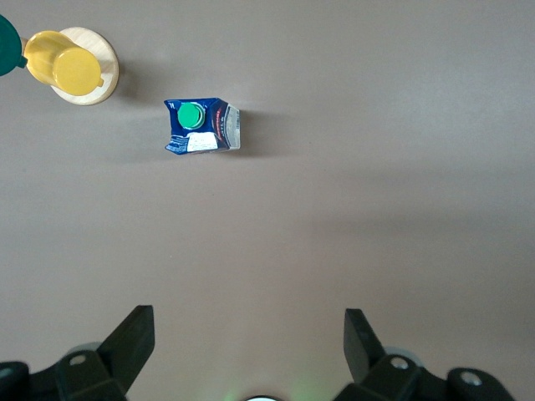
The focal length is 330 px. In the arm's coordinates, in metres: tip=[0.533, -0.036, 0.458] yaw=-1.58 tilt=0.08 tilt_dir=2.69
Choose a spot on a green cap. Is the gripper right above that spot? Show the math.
Green cap: at (190, 112)
Going straight down, the gripper lands at: (273, 198)
Offset right in the image ≈ -0.094 m
Offset up in the image ≈ 0.138 m
Image right, in the arm's axes = (cos(yaw), sin(yaw)) = (cos(-1.58), sin(-1.58)) = (-0.009, -1.000)
Image up, in the arm's axes = (-sin(yaw), cos(yaw)) = (1.000, -0.009)
Move = offset right * image right + offset up * image up = -0.094 * (-0.009, -1.000) + 0.138 * (1.000, -0.009) = (0.139, 0.093) m
New position = tip + move = (0.533, -0.036) + (0.139, 0.093) = (0.672, 0.057) m
Distance to move = sqrt(0.139^2 + 0.093^2) = 0.167 m
Lined up (within 0.02 m)? 0.167 >= 0.02, so no
